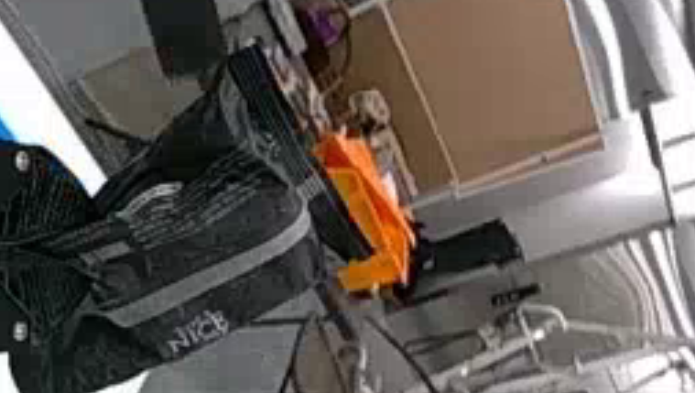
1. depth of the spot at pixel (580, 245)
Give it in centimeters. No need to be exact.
I'd say 505 cm.
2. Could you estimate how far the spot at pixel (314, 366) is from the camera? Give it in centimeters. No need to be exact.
Depth: 192 cm.
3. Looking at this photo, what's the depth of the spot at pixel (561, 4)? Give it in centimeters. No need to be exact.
That's 338 cm.
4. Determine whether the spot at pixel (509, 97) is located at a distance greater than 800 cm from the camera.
No.
